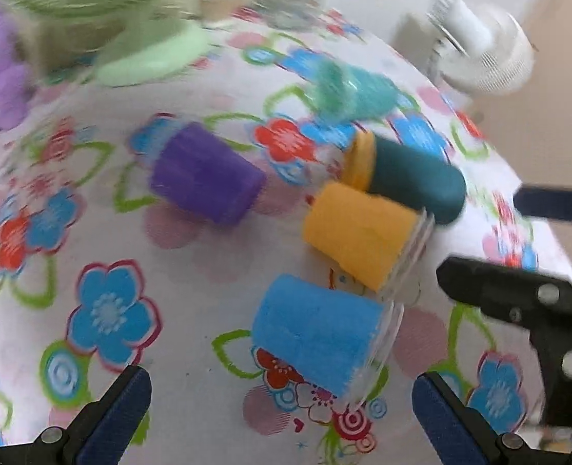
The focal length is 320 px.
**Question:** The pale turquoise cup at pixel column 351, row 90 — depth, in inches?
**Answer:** 10.8 inches

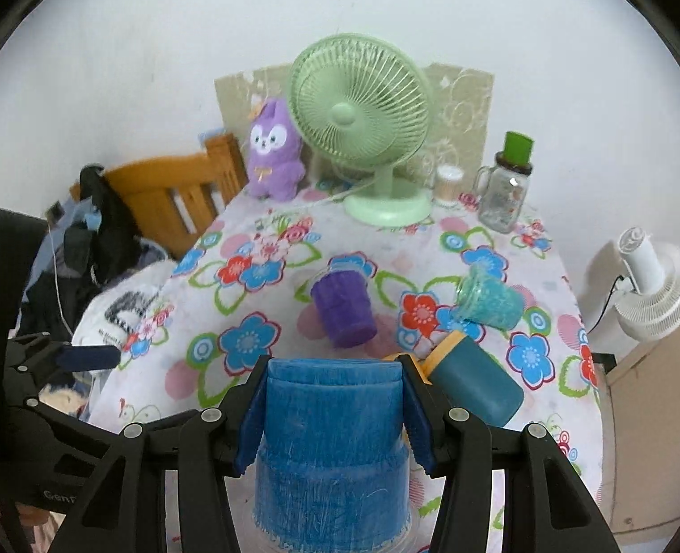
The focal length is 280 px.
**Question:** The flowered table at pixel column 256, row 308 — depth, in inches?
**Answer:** 14.9 inches

